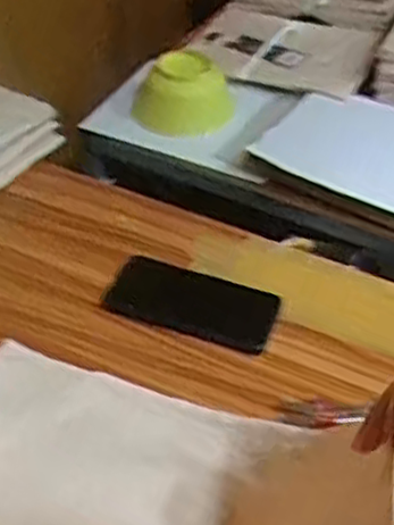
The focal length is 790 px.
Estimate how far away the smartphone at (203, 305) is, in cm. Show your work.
Edge pixels: (114, 279), (273, 328)
True size across the view ≈ 16.6 cm
Size in pixels = √((273 − 114)² + (328 − 279)²) = 166 px
Distance from the camera = focal length × true size / size in pixels = 790 × 16.6 / 166 = 79.0 cm
